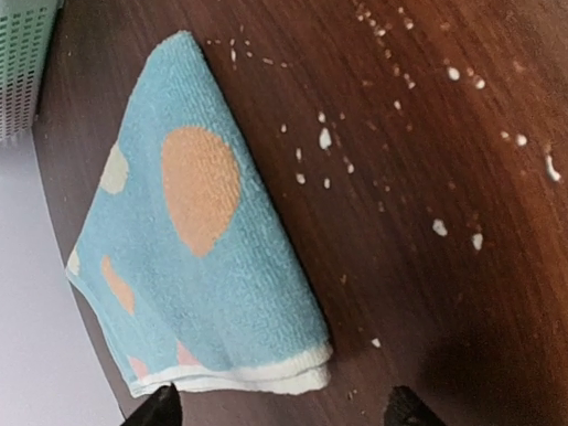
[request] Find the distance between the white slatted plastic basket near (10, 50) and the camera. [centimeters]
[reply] It's roughly 28.3cm from the lens.
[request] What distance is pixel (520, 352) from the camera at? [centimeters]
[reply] Approximately 7.2cm.
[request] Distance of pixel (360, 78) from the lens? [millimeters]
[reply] That's 90mm.
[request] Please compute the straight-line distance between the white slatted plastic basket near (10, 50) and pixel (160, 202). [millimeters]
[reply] Best guess: 312mm.
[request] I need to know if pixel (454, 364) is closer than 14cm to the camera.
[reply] Yes.
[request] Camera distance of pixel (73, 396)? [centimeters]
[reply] It's about 42.5cm away.
